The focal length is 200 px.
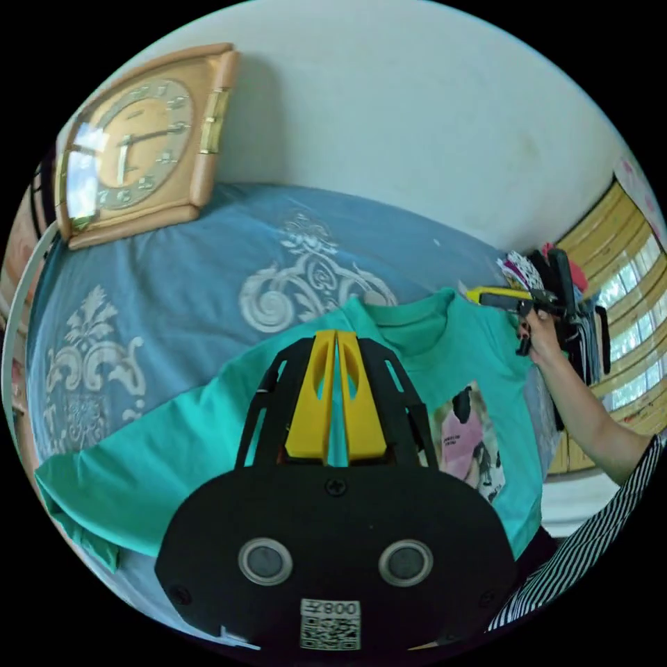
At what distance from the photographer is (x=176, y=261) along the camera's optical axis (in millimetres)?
275

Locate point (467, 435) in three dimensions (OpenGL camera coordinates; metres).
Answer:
(0.267, -0.195, -0.321)

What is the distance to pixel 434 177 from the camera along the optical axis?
1.740 ft

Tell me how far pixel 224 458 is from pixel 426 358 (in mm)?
391

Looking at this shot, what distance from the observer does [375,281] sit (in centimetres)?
41.9

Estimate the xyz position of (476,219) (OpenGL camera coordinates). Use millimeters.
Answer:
(742, 642, -759)

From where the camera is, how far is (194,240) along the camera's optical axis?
0.303 meters

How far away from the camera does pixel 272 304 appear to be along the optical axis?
1.030 feet

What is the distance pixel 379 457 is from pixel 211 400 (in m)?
0.241

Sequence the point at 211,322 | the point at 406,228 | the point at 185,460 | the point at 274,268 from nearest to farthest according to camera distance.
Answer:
the point at 185,460 → the point at 211,322 → the point at 274,268 → the point at 406,228

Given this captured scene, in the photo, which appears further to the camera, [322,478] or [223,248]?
[223,248]

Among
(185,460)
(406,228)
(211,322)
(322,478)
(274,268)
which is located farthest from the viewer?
(406,228)

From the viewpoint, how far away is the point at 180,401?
0.209 m

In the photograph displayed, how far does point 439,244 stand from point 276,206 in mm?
582

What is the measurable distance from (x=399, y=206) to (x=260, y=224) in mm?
551

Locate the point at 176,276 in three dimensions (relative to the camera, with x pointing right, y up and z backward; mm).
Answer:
(-285, 113, -267)

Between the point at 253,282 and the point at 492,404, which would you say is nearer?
the point at 253,282

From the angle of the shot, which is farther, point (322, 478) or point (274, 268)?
point (274, 268)

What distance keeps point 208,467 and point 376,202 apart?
32.25 inches

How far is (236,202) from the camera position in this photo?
1.226 feet

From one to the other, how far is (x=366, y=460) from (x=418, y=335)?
1.210ft

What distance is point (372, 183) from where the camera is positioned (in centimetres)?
52.8

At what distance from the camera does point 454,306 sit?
0.470 metres
